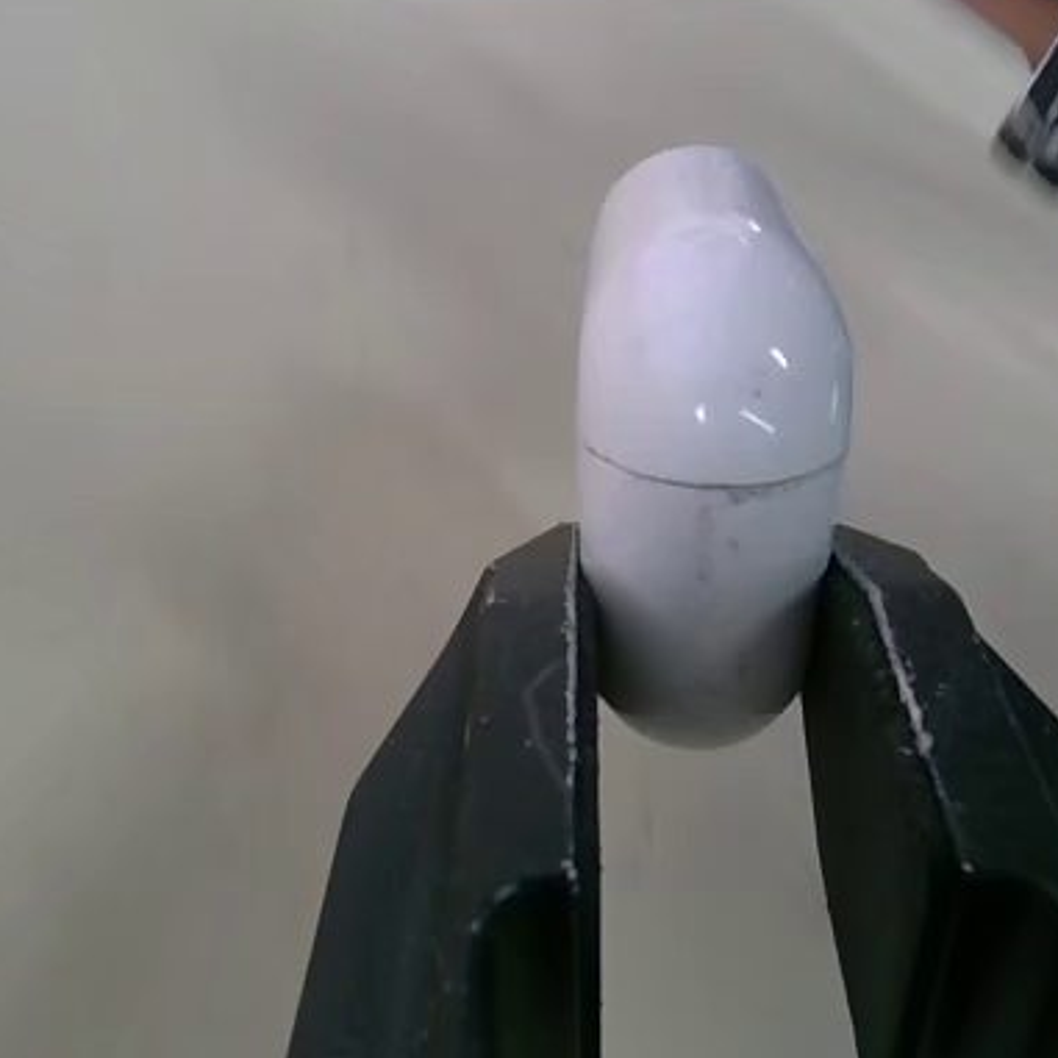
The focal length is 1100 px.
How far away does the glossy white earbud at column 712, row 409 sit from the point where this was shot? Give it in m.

That's 0.071 metres.

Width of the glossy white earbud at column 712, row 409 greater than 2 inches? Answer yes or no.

no

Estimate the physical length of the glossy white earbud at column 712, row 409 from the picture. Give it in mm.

Probably 48 millimetres.

